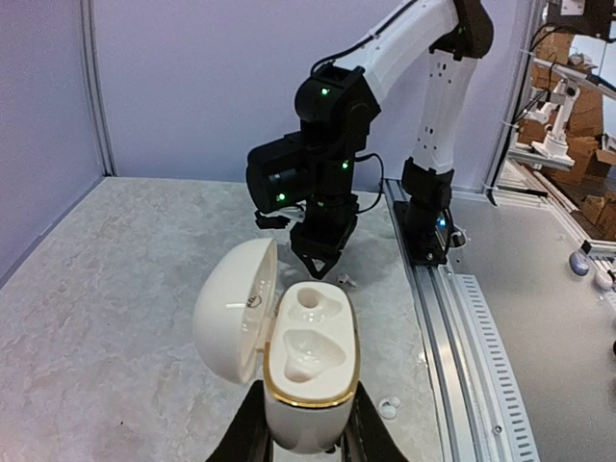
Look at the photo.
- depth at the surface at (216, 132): 0.739m
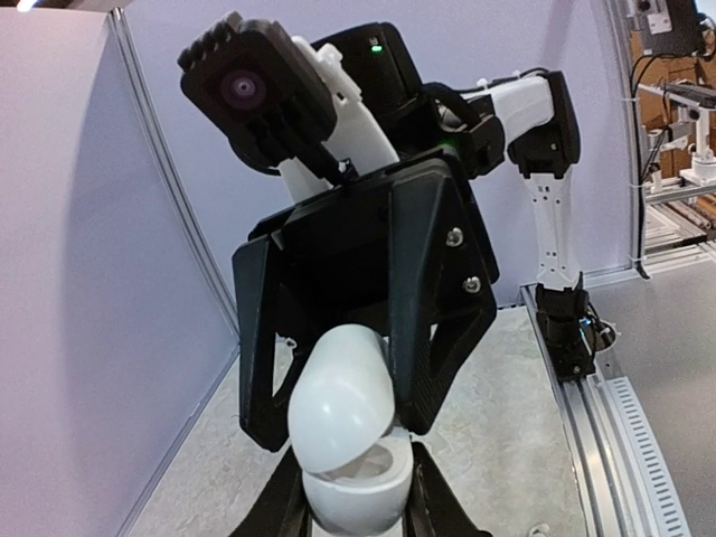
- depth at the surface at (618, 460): 0.378m
